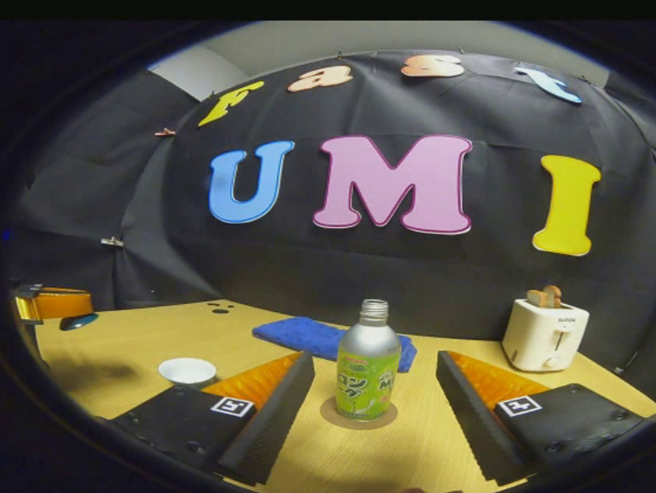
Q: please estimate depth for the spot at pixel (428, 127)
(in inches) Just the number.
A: 18.3
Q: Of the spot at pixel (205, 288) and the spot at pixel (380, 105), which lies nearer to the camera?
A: spot at pixel (380, 105)
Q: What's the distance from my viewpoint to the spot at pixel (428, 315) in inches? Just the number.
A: 19.7
